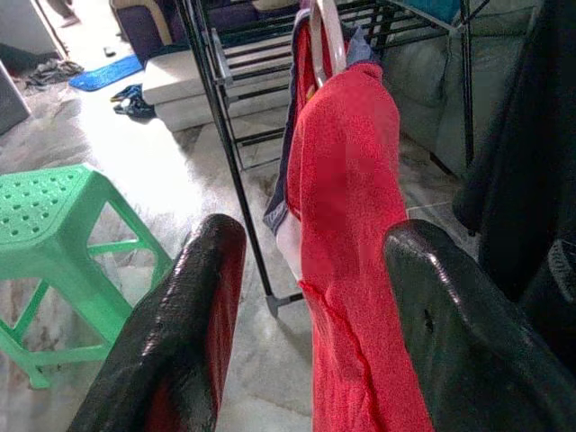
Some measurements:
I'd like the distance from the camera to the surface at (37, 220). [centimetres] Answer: 65.0 centimetres
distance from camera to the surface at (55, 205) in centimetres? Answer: 67.6 centimetres
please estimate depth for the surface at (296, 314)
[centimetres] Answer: 90.3 centimetres
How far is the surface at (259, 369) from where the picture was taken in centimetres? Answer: 81.7 centimetres
